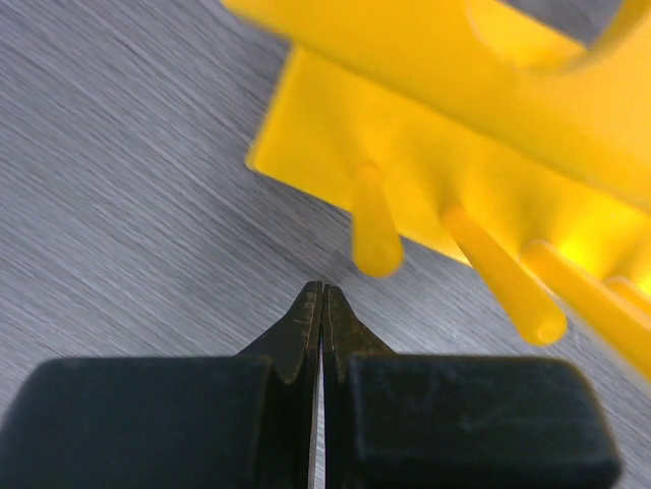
The point at (400, 341) is it farther from camera than the point at (486, 144)? Return JSON.

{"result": true}

How far does the camera sit from the point at (118, 122) (millimeters)? Return JSON.

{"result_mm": 139}

Please determine how far apart the point at (486, 144) and the point at (589, 364) are. (in millimeters) Return JSON.

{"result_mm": 106}

The point at (228, 307) and the point at (275, 63): which is further from the camera? Return JSON.

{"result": "point at (228, 307)"}

Camera distance of the point at (589, 364) (millimeters)? Return JSON.

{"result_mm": 163}

Guess how far the point at (55, 272) is from the lens. (in millimeters) Return JSON.

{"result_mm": 162}

